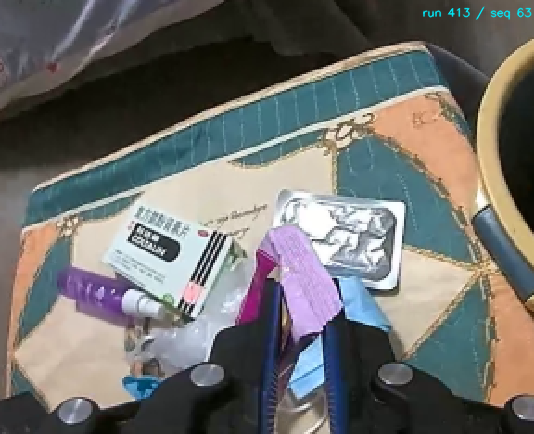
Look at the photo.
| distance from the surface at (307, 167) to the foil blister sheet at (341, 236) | 0.083m |
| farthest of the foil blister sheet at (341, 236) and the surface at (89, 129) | the surface at (89, 129) |
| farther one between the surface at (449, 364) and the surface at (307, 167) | the surface at (307, 167) |
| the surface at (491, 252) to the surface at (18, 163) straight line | 1.182m |
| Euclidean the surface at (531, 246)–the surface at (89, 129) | 0.971m |
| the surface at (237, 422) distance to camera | 0.071m |
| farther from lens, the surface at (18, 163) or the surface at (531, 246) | the surface at (18, 163) |
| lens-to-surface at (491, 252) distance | 0.250m |
